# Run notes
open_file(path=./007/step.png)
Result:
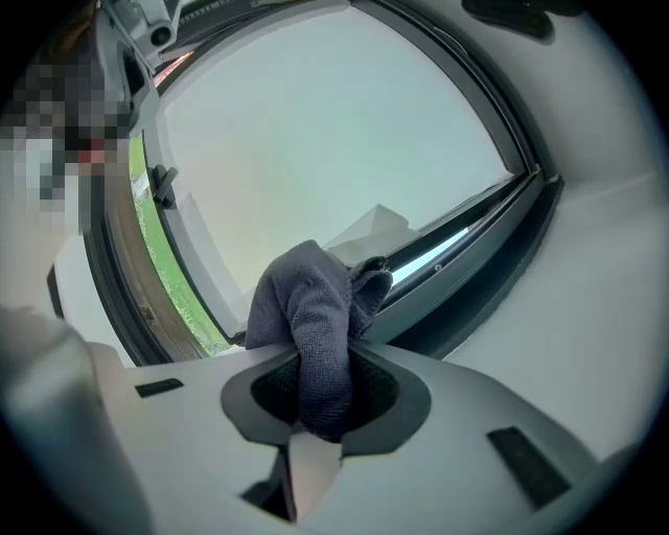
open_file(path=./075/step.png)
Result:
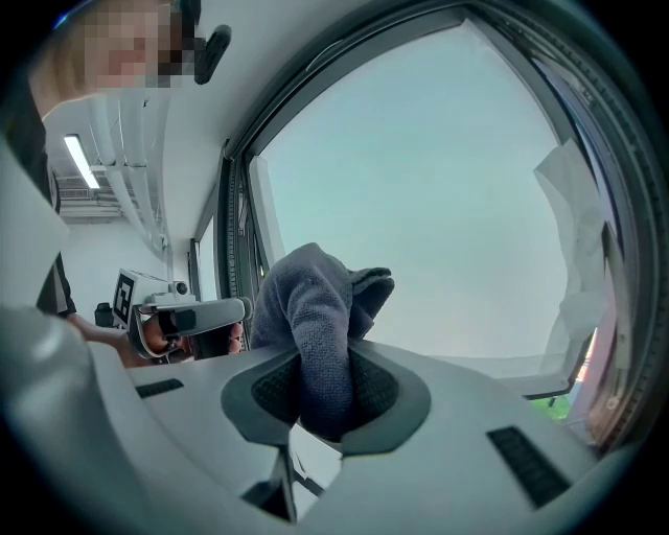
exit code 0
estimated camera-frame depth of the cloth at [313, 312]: 8.8 centimetres.
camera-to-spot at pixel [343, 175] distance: 33.1 centimetres.
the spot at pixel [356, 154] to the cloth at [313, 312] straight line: 34.8 centimetres.
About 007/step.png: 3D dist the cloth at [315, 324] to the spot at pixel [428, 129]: 40.9 centimetres.
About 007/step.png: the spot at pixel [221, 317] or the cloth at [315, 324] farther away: The spot at pixel [221, 317].
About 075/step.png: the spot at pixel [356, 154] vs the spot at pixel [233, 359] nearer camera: The spot at pixel [233, 359].
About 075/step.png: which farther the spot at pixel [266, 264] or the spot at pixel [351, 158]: The spot at pixel [266, 264].
